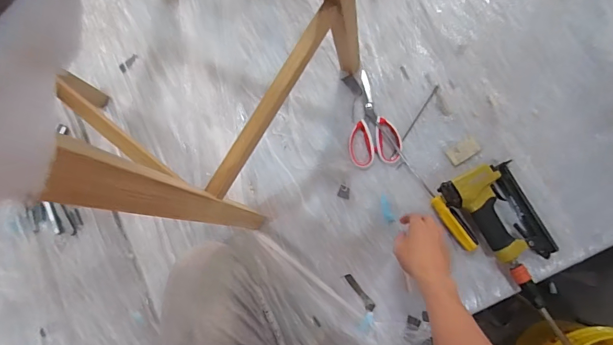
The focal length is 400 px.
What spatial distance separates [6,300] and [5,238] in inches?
4.87

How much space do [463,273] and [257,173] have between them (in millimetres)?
429

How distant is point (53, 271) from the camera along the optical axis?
82.3cm

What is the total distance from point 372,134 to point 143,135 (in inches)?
18.28

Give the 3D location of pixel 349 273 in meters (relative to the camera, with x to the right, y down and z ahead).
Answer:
(0.080, 0.188, 0.729)

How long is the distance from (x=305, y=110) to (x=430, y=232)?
339 mm

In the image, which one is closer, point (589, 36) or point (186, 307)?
point (186, 307)

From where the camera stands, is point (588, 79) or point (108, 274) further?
point (108, 274)

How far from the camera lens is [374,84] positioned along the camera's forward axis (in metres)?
0.789

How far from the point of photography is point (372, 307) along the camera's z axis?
27.98 inches

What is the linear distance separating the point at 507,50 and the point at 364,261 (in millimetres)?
495

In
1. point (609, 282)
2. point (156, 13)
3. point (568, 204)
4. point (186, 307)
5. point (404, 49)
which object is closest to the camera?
point (186, 307)

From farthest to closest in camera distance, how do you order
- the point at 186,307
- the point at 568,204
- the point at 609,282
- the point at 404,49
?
1. the point at 609,282
2. the point at 404,49
3. the point at 568,204
4. the point at 186,307

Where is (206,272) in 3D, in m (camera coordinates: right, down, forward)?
(-0.155, 0.157, 0.633)

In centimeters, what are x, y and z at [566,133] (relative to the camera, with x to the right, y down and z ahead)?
(48.1, -7.3, 71.1)

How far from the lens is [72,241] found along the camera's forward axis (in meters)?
0.831

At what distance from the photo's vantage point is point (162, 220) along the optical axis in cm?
80.2

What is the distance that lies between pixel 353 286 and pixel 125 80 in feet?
2.072

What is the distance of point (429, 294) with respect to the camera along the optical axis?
0.525 metres

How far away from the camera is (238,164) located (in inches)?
21.86

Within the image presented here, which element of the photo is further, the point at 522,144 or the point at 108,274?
the point at 108,274

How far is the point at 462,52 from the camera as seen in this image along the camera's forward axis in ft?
2.557

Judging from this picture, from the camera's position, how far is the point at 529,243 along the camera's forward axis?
0.661m
